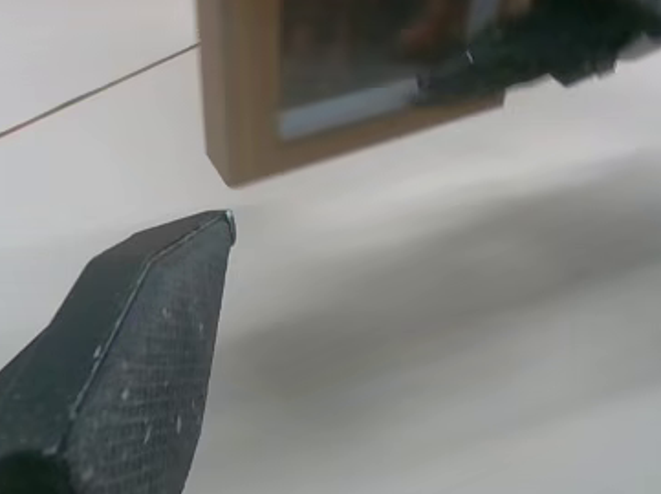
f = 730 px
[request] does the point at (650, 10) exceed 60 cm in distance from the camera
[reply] no
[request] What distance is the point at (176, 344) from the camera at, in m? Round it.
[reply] around 0.08 m
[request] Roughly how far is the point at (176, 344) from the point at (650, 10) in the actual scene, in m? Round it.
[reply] around 0.23 m
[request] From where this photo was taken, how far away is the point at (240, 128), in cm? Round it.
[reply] around 22 cm
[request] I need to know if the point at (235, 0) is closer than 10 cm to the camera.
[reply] no
